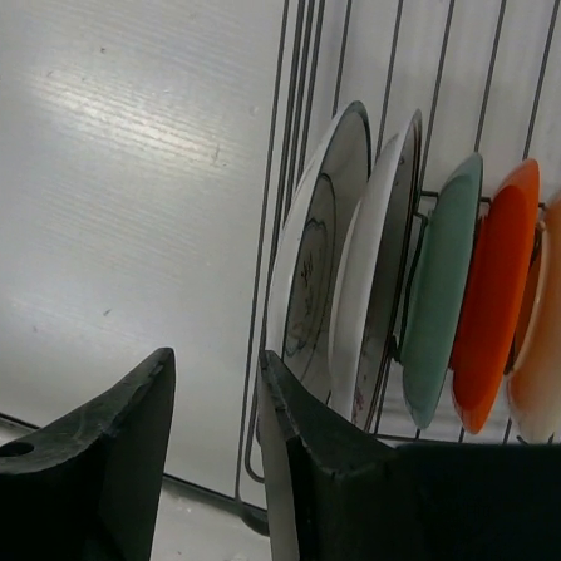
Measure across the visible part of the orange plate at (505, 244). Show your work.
Real size ≈ 13.6 cm
Opposite edges: (465, 427), (522, 163)
Size in the image = sqrt((522 - 465)^2 + (427 - 163)^2) = 270 px
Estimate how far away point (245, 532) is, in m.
0.387
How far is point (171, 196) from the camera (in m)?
0.340
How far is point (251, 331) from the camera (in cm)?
35.5
